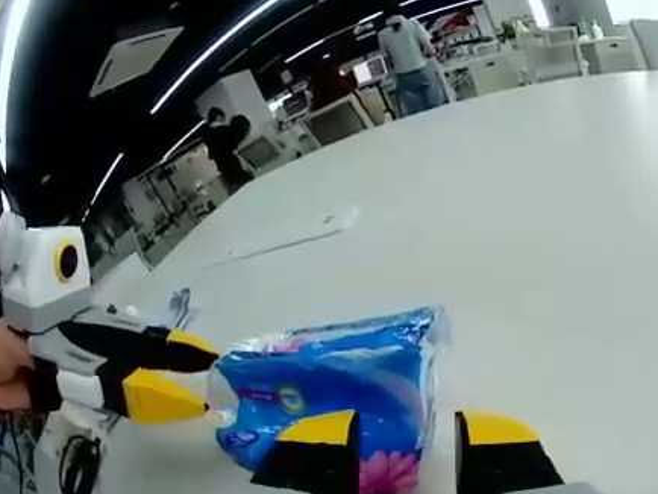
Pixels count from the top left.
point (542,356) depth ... 0.120 meters.
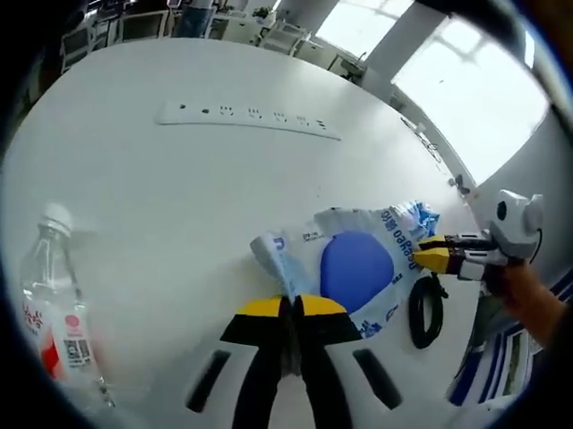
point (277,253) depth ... 0.120 meters.
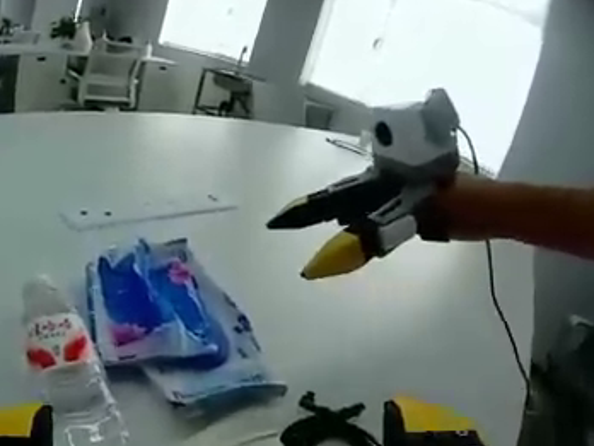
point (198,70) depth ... 3.411 meters.
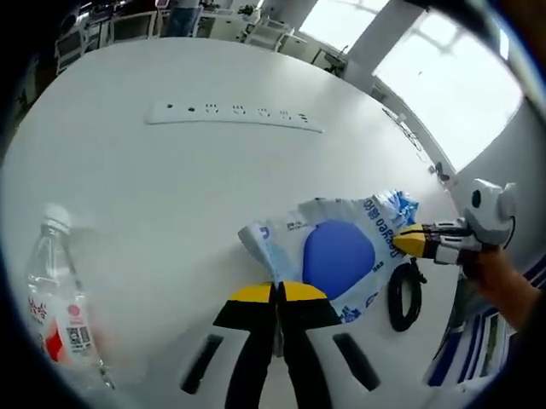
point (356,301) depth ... 0.145 meters.
